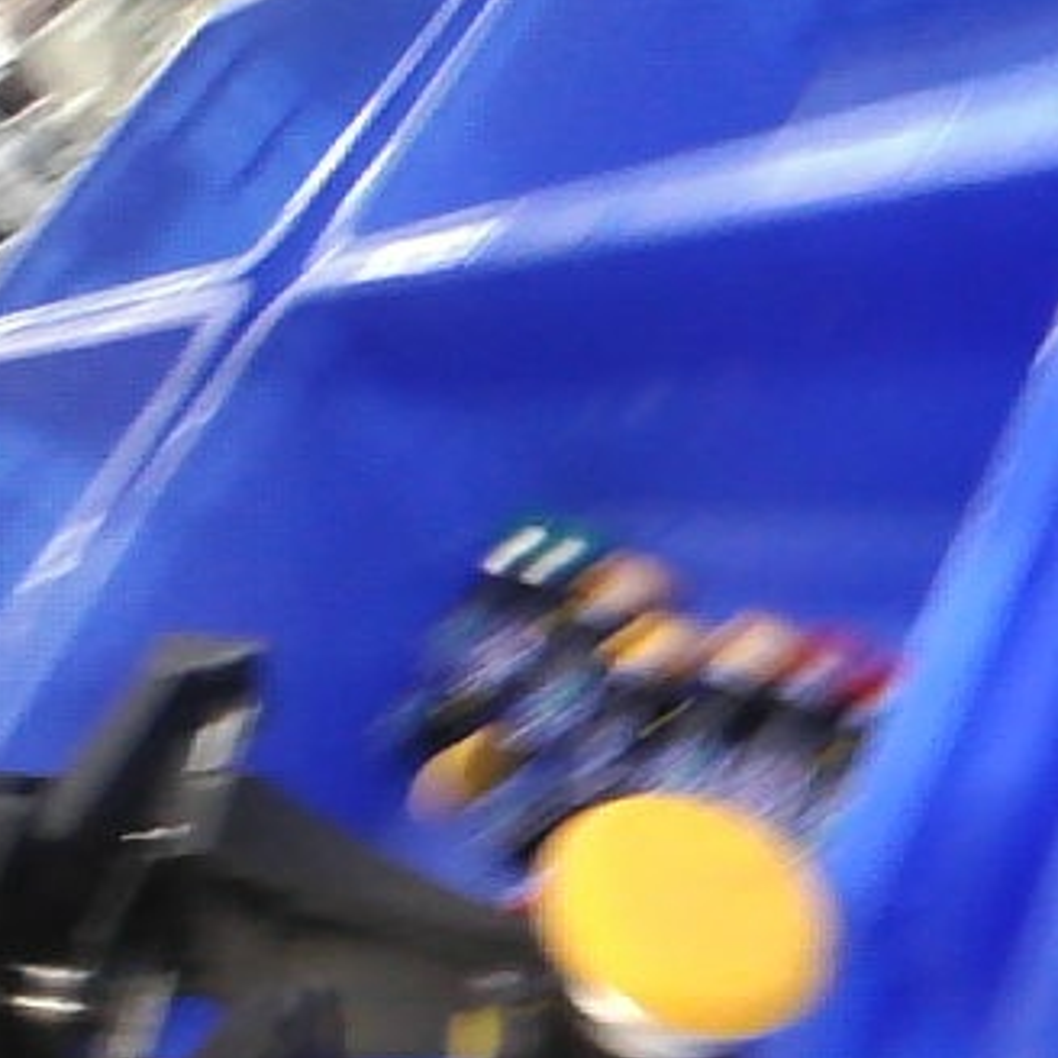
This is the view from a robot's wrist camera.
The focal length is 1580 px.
Prompt: Would the yellow cap at pixel (678, 904) make it through a 2cm-wide passage?
(A) No
(B) Yes
Response: (A)

